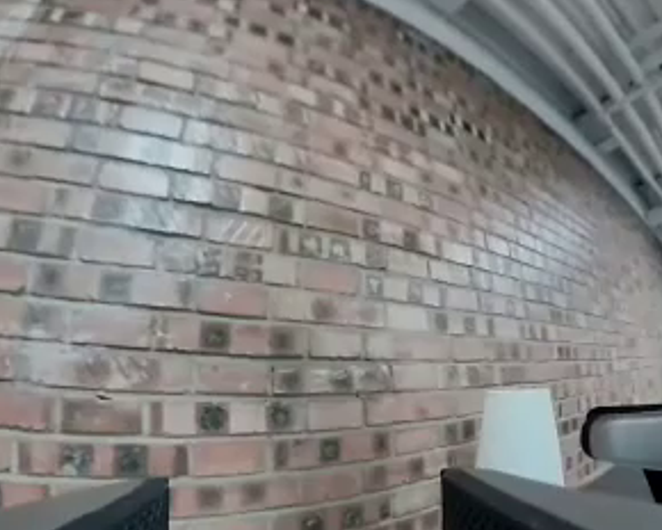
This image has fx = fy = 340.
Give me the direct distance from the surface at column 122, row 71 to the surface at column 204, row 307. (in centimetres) Roughly 47.9 centimetres.
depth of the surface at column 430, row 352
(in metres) Roughly 0.711 metres.
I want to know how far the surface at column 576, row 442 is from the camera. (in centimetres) Roughly 94.9 centimetres.
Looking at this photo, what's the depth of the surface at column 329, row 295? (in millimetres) Roughly 627 millimetres.
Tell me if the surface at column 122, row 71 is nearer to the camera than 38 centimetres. No.
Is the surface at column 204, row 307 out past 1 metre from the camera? No.
